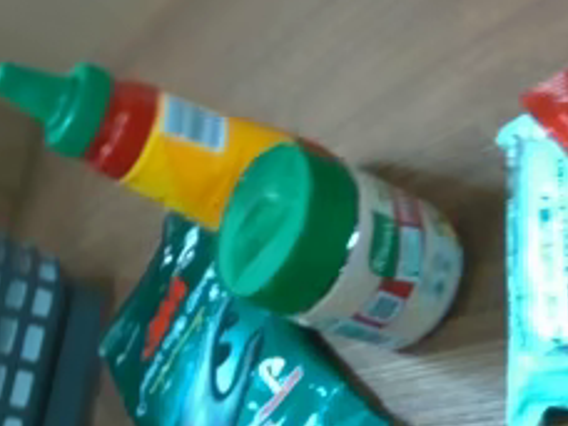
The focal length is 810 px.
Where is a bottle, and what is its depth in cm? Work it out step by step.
Position in the image: (158, 143)
Edges: (114, 177), (148, 86)
Apparent size = sqrt((148 - 114)**2 + (177 - 86)**2) = 97 px
Physical size ~ 4.2 cm
Depth = focal length * physical size / apparent size = 810 * 4.2 / 97 = 35.1 cm
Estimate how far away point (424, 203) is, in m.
0.369
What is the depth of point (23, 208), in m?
1.005
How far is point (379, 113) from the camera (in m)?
0.425
